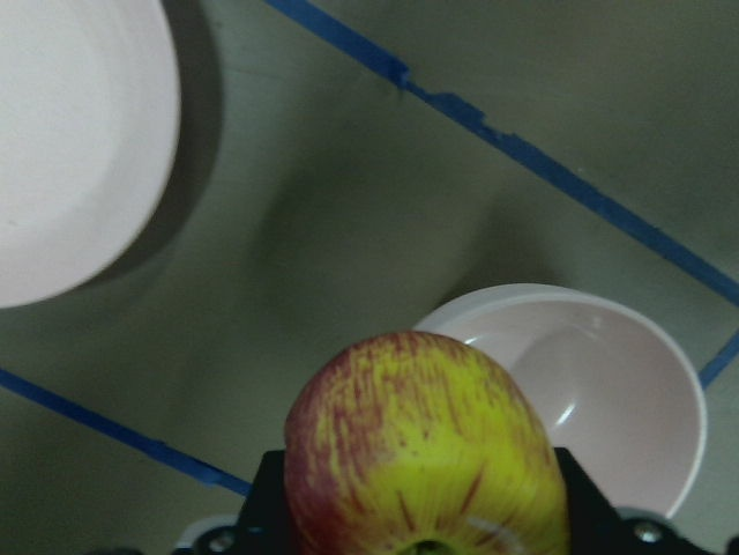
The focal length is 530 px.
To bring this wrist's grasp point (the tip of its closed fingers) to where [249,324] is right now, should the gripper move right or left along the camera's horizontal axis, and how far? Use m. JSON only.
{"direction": "left", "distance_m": 0.077}

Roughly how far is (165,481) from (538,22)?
31.0cm

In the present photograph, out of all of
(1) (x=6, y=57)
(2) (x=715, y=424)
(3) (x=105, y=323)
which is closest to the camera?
(1) (x=6, y=57)

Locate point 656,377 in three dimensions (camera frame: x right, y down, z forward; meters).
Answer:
(0.131, 0.047, 0.248)

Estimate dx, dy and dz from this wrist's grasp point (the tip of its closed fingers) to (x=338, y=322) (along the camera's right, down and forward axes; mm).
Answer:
(-31, -35, 121)

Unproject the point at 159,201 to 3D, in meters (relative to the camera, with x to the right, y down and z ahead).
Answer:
(-0.104, -0.036, 0.259)

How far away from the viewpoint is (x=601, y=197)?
0.265 m

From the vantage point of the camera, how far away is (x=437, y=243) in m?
0.270

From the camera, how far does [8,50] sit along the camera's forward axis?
0.767ft

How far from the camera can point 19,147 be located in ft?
0.807

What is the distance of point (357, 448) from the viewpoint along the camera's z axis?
0.400 ft

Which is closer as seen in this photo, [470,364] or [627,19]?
[470,364]

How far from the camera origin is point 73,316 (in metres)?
0.275

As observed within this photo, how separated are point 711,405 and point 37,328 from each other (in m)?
0.373

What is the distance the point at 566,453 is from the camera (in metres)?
0.144

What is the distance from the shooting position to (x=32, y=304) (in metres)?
0.273

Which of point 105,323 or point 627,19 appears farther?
point 105,323

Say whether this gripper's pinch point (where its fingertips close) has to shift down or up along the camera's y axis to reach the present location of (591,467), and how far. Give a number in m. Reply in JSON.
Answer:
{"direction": "down", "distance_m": 0.042}

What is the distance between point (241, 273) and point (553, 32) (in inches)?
7.35

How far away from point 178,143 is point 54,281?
0.277ft

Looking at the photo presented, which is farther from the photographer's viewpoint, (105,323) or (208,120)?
(105,323)

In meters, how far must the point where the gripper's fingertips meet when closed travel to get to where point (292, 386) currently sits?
0.143

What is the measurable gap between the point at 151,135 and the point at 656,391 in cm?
25.8

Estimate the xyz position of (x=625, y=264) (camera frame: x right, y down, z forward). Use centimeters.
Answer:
(13.0, -0.6, 27.7)

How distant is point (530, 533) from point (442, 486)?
2.3 cm

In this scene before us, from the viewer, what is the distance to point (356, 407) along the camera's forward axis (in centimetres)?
12.9

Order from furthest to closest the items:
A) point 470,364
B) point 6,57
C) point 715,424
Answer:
point 715,424 → point 6,57 → point 470,364
